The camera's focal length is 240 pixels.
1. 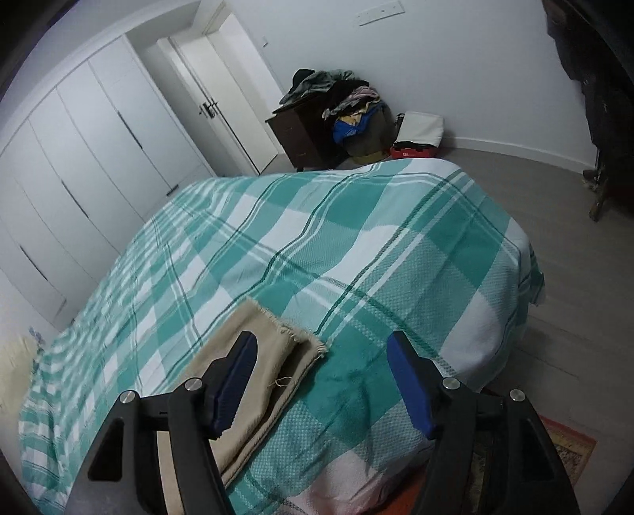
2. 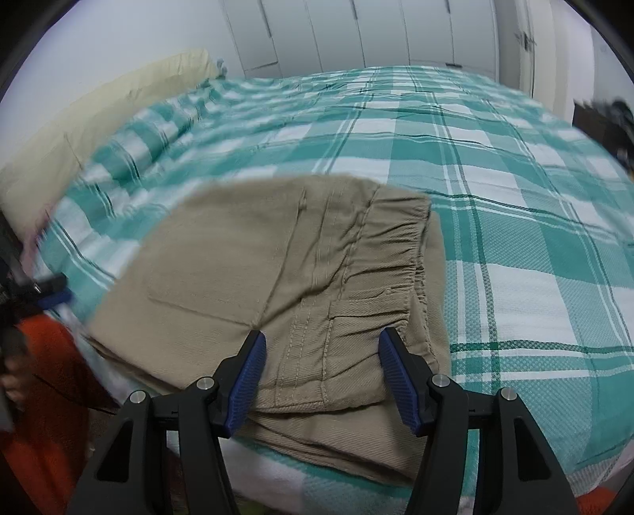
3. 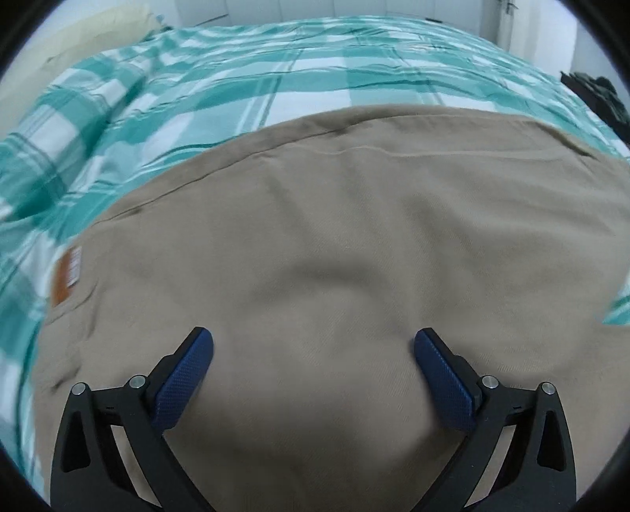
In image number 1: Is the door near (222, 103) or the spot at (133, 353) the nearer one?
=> the spot at (133, 353)
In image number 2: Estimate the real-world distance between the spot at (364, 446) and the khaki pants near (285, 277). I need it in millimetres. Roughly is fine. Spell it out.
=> one hundred nine millimetres
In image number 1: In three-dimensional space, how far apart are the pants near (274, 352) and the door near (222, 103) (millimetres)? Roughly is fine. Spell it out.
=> two thousand seven hundred forty-eight millimetres
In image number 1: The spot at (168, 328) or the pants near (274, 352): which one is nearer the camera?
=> the pants near (274, 352)
